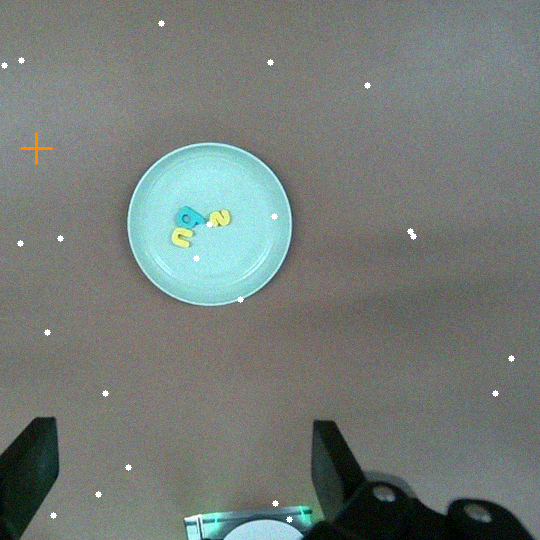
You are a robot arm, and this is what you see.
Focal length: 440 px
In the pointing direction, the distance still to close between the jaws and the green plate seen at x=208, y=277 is 40 centimeters.
